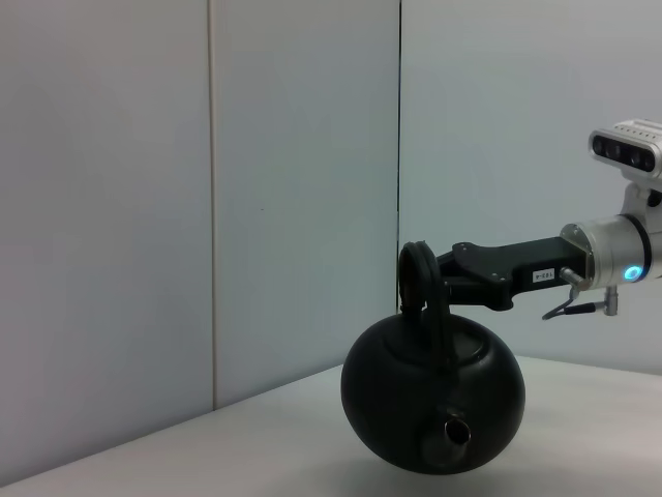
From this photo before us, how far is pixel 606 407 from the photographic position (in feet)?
2.18

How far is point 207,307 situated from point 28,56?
0.926ft

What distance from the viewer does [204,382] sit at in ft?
2.12

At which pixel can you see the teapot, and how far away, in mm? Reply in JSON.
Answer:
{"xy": [432, 401], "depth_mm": 405}

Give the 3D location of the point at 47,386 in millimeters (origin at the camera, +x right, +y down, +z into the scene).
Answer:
(-221, 108, 509)

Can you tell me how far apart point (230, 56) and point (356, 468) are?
419 millimetres

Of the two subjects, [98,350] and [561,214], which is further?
[561,214]

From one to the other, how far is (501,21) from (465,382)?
623 millimetres

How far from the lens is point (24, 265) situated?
487mm

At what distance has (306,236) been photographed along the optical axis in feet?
2.54

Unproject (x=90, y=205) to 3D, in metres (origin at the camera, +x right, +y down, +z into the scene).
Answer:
(-0.195, -0.038, 0.530)

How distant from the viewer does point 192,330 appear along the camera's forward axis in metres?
0.63

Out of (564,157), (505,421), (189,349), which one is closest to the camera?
(505,421)

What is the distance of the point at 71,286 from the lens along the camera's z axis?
0.52 metres

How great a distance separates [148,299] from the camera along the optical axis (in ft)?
1.92

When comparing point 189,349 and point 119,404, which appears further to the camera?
point 189,349

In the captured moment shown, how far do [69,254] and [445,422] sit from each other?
32.5 centimetres

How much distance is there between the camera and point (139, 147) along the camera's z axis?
565 mm
